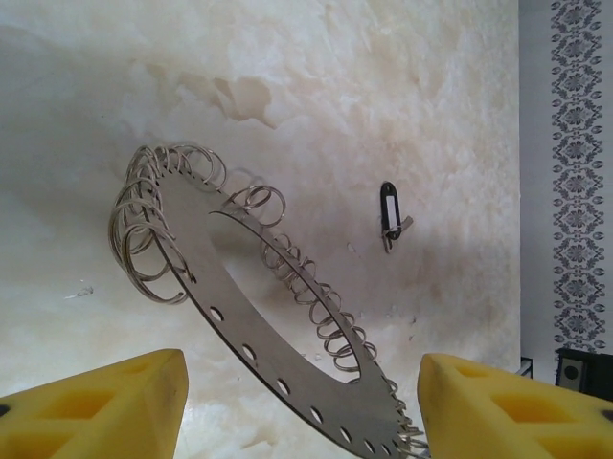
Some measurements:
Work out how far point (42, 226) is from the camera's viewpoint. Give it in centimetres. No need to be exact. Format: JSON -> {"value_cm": 14}
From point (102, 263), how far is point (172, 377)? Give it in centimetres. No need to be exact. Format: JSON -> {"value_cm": 9}
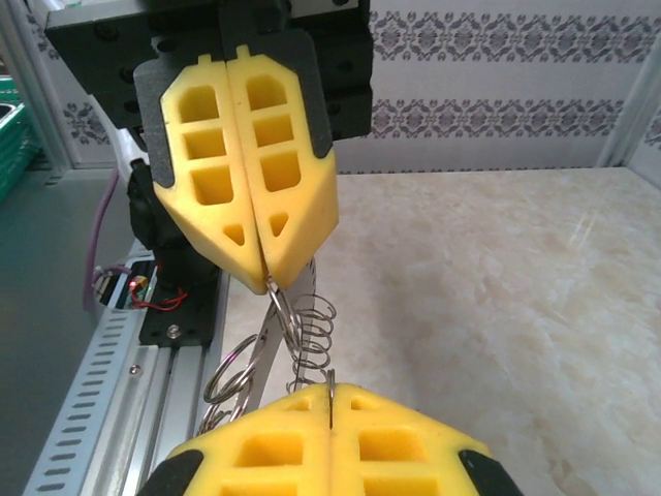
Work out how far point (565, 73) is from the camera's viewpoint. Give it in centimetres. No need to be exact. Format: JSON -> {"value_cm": 70}
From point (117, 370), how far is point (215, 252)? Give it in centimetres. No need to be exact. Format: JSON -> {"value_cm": 33}
